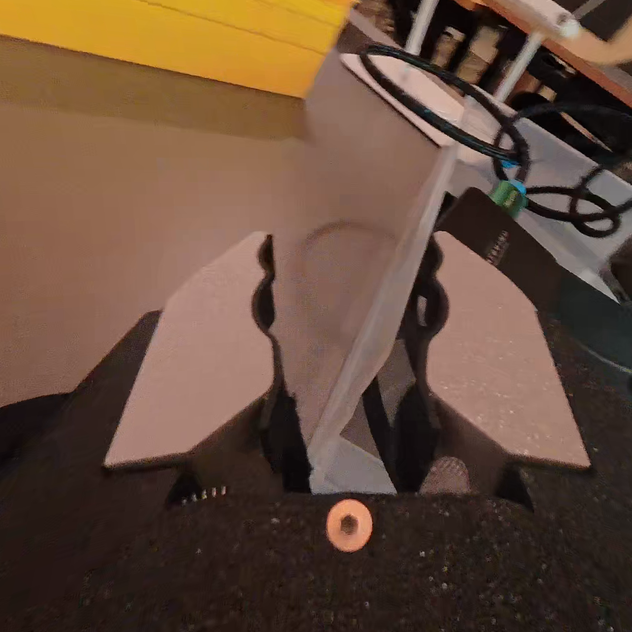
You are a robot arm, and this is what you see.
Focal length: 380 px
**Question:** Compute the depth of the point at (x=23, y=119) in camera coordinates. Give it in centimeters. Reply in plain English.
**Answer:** The camera sees the point at (x=23, y=119) at a depth of 23.3 centimeters.

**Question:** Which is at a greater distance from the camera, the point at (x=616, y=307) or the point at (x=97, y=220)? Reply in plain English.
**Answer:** Between the point at (x=97, y=220) and the point at (x=616, y=307), the one that lies farther from the camera is the point at (x=97, y=220).

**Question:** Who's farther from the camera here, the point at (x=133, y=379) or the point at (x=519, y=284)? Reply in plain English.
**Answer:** Checking the point at (x=133, y=379) against the point at (x=519, y=284), the farther from the camera turns out to be the point at (x=519, y=284).

